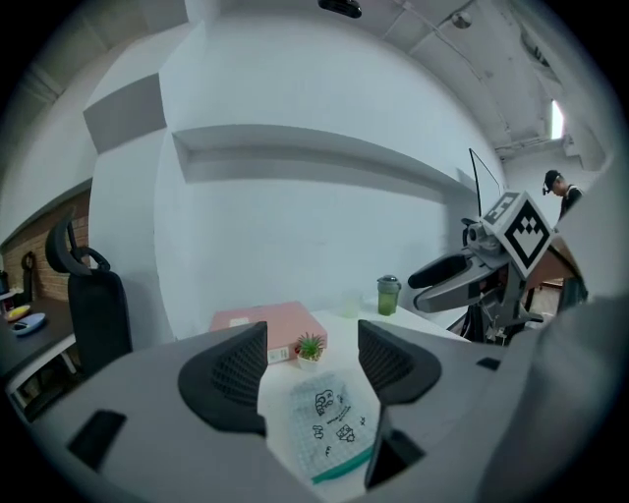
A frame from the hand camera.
Which one is less deep in the scene, the surface at (x=353, y=366) or the surface at (x=436, y=293)?
a) the surface at (x=353, y=366) b) the surface at (x=436, y=293)
b

How far back from the lens is the surface at (x=257, y=173)?
a) 22 inches b) 83 inches c) 43 inches
a

From the camera, how far is the surface at (x=254, y=290)?
a) 35 inches b) 16 inches c) 24 inches d) 51 inches
c

Straight-line distance, the surface at (x=331, y=136) to the surface at (x=257, y=173)?
a) 7 inches b) 13 inches c) 4 inches
b

Would the surface at (x=218, y=191) be more than 10 inches from the camera in this shot?
a) Yes b) No
a

